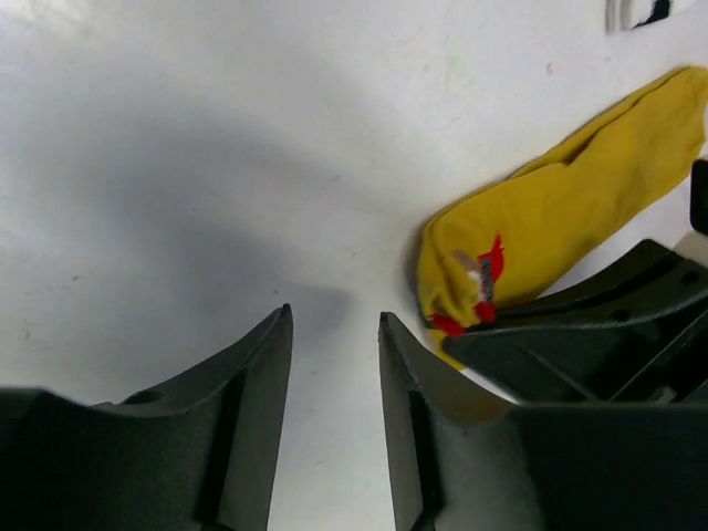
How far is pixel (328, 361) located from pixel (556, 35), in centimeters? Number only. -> 18.3
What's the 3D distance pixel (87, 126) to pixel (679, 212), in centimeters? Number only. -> 40.4
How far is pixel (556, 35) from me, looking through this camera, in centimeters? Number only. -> 19.9
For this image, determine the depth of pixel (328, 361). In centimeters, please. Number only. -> 19.1
